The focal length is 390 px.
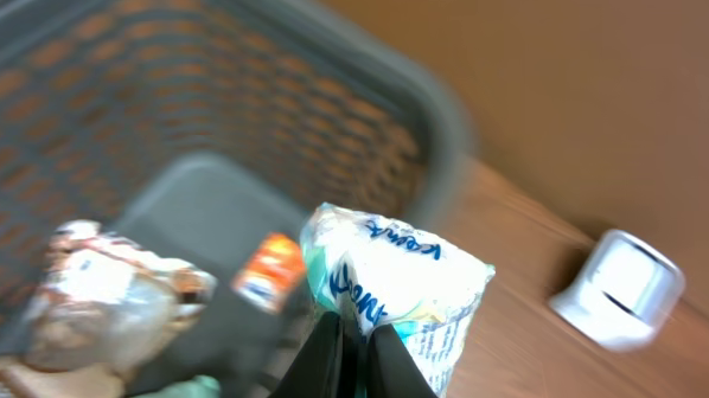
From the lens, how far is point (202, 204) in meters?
0.454

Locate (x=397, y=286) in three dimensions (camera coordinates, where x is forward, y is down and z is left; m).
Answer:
(0.091, 0.021, -0.010)

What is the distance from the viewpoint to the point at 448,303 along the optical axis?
3.80 inches

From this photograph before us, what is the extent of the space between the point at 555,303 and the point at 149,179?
0.541m

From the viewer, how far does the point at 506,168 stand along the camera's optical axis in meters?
0.611

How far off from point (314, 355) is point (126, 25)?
34.0 cm

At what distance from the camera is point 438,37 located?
53.3 cm

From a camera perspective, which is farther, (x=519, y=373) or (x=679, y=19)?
(x=519, y=373)

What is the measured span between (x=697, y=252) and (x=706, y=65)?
0.883 ft

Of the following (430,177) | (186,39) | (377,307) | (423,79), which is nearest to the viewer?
(377,307)

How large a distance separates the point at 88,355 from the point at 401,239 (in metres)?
0.367

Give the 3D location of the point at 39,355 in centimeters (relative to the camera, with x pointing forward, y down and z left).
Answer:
(34.5, 14.2, 28.5)

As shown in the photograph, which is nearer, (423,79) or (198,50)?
(423,79)

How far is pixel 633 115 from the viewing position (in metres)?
0.444

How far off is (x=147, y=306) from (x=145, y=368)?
66 millimetres

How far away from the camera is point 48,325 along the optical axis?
34.2 cm

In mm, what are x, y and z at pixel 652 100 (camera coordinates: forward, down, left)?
(421, -110, -330)

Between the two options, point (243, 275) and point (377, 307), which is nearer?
point (377, 307)

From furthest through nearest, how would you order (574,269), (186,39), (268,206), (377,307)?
(574,269), (268,206), (186,39), (377,307)

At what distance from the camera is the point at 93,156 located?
352 mm

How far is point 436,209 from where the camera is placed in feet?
0.744

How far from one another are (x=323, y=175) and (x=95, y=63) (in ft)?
0.710

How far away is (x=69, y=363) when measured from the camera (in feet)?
1.095
